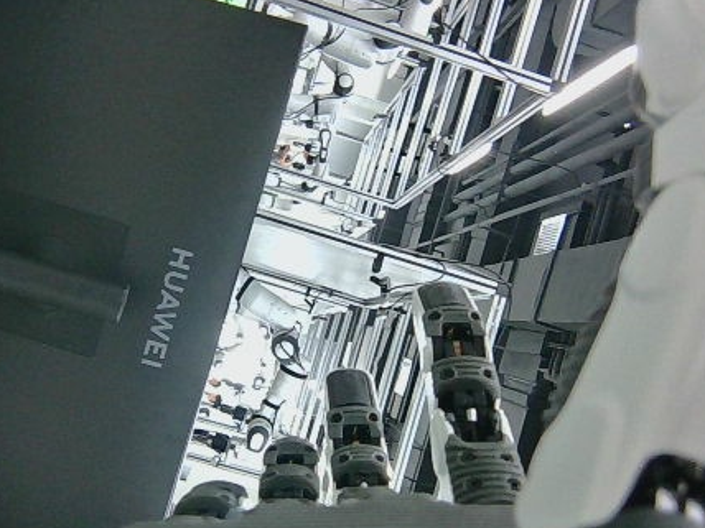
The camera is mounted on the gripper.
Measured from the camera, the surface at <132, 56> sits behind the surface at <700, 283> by 582 mm.
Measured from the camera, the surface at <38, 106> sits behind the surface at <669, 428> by 585 mm.
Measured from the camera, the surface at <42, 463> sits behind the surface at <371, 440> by 427 mm.
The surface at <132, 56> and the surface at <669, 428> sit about 654 mm from each other.
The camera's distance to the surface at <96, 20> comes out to 658 mm.
